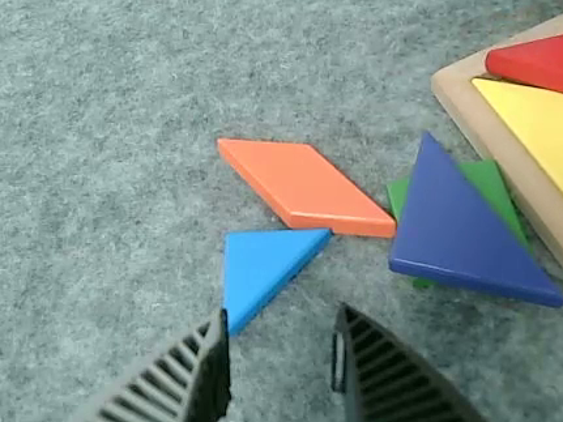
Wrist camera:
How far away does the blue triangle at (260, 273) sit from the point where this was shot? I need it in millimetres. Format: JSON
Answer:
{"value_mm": 177}
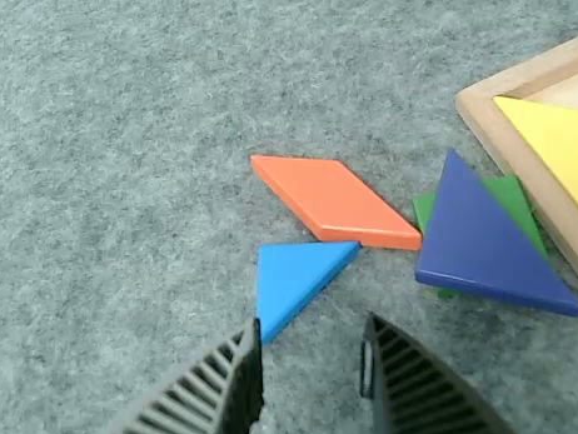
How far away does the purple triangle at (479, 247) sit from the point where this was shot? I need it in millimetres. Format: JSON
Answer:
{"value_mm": 163}
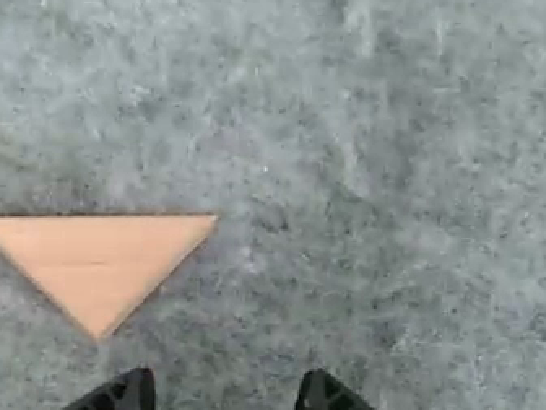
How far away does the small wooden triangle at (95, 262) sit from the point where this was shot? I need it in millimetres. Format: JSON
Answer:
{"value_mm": 142}
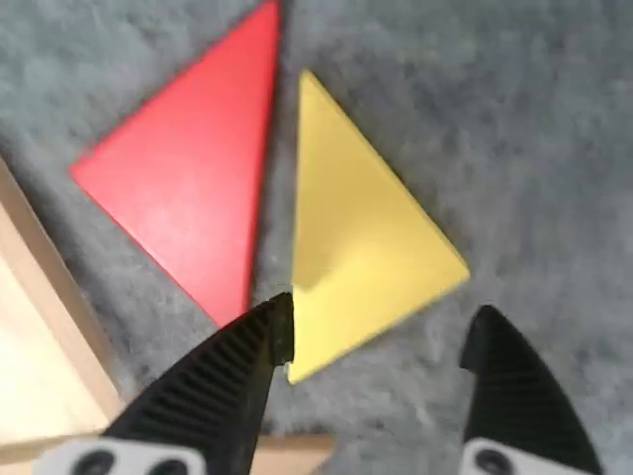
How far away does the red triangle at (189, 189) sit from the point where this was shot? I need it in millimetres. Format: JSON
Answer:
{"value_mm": 125}
